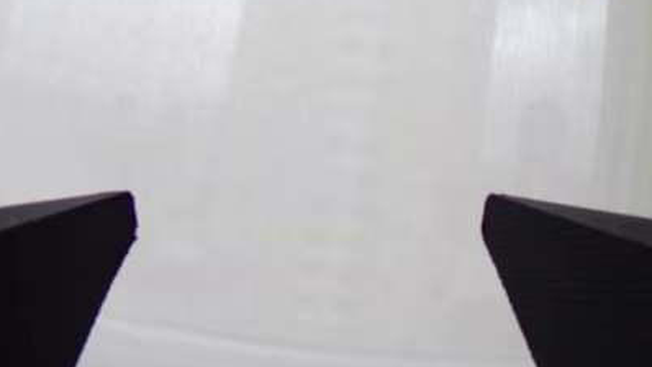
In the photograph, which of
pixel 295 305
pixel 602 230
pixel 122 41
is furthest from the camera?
pixel 295 305

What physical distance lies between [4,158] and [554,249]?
2.118 ft

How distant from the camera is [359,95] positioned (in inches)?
24.21

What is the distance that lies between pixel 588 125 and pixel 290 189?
37.4 centimetres

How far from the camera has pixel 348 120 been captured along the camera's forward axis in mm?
617

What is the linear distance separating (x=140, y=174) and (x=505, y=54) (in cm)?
44.0

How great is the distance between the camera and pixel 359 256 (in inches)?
25.14

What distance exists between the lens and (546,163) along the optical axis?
0.648m

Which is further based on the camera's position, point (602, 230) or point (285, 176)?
point (285, 176)

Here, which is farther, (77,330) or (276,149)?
(276,149)

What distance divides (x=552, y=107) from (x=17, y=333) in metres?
0.662

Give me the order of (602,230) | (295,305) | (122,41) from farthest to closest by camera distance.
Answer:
(295,305)
(122,41)
(602,230)

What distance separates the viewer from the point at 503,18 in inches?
24.39

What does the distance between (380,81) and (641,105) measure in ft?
1.170

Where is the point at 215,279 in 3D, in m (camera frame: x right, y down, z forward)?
(-0.123, 0.111, 0.625)

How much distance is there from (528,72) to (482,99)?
68mm

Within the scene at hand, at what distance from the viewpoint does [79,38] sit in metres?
0.575

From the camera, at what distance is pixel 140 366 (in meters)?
0.626

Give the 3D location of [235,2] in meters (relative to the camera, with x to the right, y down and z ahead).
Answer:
(-0.100, -0.196, 0.587)

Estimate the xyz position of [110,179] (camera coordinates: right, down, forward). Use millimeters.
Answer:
(-239, 2, 599)

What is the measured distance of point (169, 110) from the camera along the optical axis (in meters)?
0.596

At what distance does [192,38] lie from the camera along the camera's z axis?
0.588 metres

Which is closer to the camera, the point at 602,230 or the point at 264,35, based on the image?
the point at 602,230
